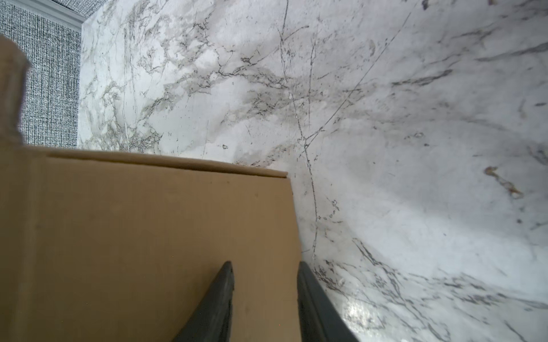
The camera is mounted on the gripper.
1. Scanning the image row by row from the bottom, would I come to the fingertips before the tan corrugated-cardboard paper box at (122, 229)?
yes
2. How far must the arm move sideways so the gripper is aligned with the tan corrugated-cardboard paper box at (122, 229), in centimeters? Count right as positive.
-5.2
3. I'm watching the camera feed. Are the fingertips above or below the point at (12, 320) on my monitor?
above
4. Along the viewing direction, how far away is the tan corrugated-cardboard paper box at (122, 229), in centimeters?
6.8
